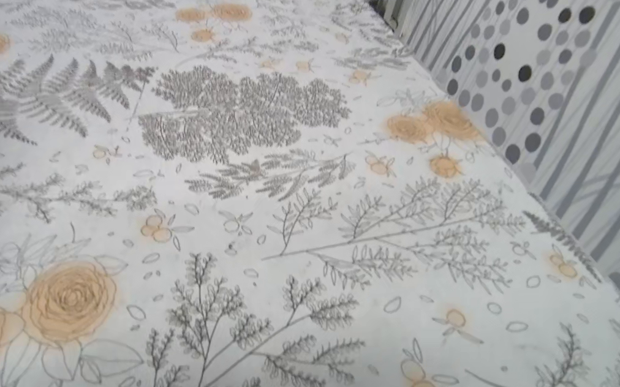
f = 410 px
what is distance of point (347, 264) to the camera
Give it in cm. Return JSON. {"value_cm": 21.7}
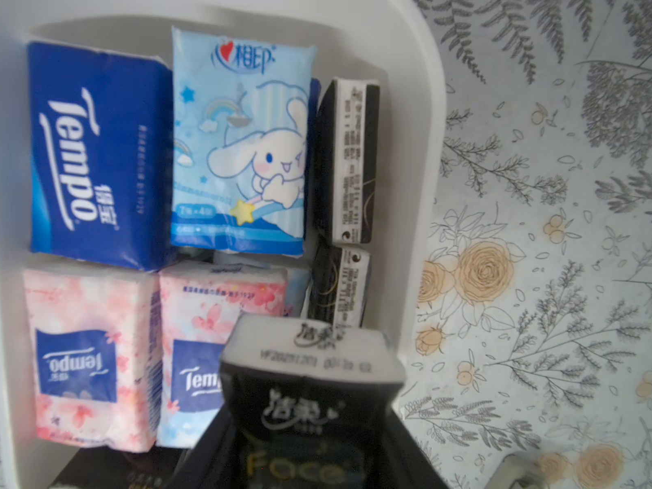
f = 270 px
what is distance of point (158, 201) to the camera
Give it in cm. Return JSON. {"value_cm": 10.1}
